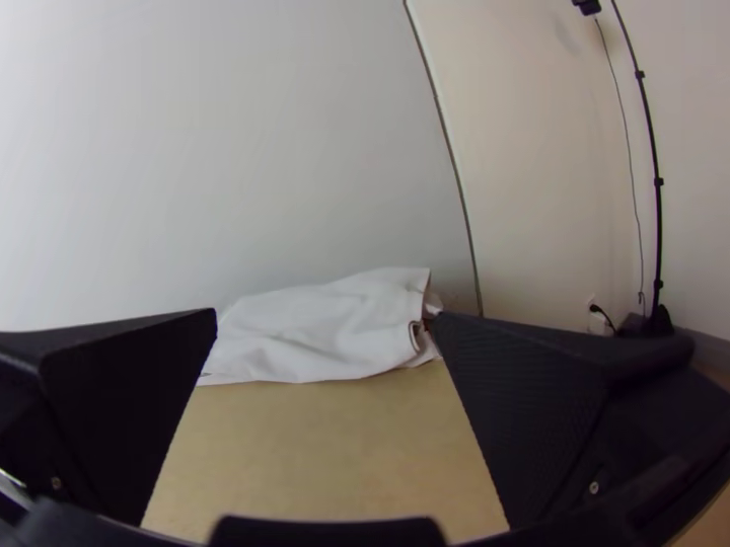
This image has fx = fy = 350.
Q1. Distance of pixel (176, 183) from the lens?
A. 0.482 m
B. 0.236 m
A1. A.

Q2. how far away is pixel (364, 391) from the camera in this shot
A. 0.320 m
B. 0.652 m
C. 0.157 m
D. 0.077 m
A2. A.

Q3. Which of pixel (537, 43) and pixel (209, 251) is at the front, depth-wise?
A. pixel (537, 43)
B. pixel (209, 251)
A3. B.

